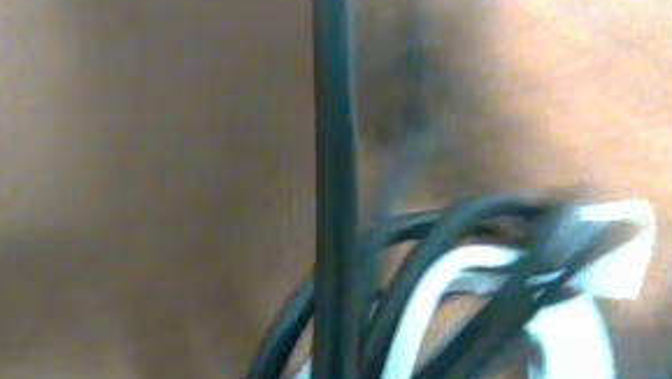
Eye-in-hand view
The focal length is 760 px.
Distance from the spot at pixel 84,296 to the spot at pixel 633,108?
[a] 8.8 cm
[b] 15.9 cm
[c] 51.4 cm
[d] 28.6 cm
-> b
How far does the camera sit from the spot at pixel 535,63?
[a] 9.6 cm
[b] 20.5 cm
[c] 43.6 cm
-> b
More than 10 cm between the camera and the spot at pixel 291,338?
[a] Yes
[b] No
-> a
